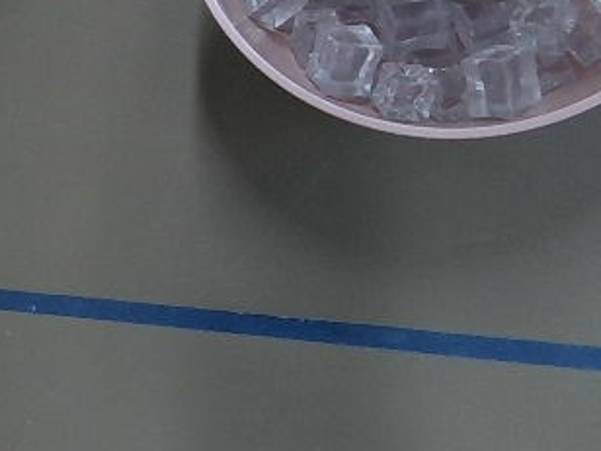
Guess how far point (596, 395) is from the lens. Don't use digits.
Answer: Sixteen inches.
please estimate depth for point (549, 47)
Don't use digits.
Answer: Fourteen inches.
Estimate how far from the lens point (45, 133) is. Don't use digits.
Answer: Seventeen inches.
